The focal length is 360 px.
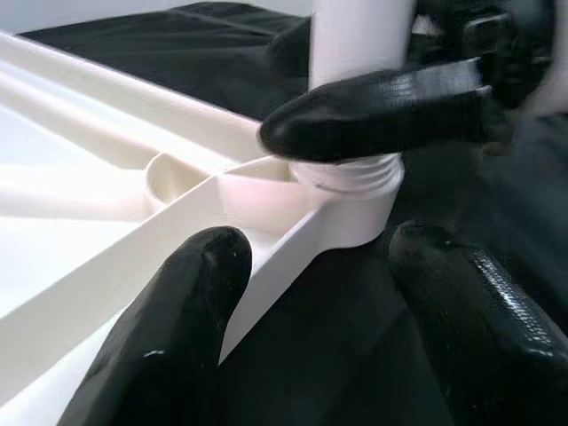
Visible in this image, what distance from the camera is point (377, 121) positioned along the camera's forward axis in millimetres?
99

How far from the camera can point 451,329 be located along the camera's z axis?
2.62 inches

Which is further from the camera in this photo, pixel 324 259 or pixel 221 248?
pixel 324 259

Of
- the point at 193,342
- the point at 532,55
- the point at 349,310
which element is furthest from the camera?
the point at 349,310

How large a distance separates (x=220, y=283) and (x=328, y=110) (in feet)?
0.184

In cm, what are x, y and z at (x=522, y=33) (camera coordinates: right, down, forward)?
(7.2, -5.5, 11.1)

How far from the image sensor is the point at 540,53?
11.3 centimetres

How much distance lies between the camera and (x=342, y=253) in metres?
0.184

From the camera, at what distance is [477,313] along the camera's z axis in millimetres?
62

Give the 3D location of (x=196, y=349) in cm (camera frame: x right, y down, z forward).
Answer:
(-1.5, 2.3, 6.1)

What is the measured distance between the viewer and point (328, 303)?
0.535 ft

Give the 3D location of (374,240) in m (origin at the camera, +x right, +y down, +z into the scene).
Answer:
(0.046, 0.015, 0.190)

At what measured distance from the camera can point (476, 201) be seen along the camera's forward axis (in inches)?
8.65

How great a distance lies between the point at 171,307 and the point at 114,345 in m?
0.010

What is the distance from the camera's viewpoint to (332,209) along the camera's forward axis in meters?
0.163

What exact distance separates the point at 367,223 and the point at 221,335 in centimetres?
11.3

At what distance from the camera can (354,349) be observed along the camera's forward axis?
147mm

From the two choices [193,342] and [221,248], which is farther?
[221,248]

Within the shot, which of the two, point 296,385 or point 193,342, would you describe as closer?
point 193,342

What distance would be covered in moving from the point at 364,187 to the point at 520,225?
0.111m

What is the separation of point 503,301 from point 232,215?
12.5 cm

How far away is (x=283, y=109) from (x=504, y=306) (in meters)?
0.076

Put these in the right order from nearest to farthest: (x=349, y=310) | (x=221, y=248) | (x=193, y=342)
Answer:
1. (x=193, y=342)
2. (x=221, y=248)
3. (x=349, y=310)
